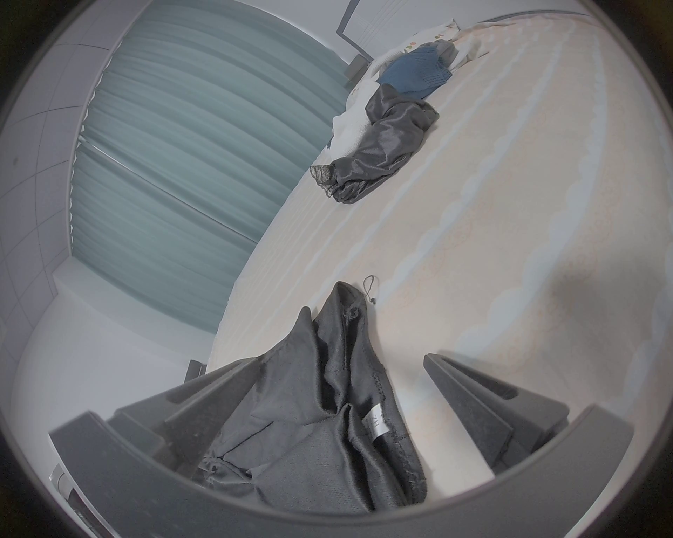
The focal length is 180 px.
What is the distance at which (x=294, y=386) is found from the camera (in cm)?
15.7

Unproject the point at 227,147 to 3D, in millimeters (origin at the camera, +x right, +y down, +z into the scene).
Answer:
(-857, -961, 1130)

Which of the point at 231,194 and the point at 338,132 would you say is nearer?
the point at 338,132

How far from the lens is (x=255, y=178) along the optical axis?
1.325 meters

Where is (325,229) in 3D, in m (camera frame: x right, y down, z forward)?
(-0.019, -0.070, 0.318)

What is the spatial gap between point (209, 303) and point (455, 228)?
244.1cm

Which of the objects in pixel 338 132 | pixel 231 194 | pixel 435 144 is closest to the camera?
pixel 435 144

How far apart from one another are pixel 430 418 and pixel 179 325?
2.881m

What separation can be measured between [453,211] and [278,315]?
0.984 ft

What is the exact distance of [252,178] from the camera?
1322 mm

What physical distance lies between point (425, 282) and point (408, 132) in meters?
0.195

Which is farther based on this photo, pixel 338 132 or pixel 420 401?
pixel 338 132

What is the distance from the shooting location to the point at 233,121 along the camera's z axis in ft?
3.374

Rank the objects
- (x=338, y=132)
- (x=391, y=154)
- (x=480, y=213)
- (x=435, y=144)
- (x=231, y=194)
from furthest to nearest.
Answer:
(x=231, y=194)
(x=338, y=132)
(x=391, y=154)
(x=435, y=144)
(x=480, y=213)

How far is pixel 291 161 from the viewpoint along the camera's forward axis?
4.325 feet

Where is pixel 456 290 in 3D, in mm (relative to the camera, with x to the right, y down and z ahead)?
(75, 14, 101)

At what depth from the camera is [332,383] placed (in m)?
0.123

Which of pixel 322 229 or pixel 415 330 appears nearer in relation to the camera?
pixel 415 330

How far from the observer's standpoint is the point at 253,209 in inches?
57.76

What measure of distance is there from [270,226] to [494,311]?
3.994 feet

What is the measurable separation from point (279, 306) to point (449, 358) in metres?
0.293

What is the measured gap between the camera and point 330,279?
0.227 m

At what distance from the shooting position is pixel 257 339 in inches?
13.67
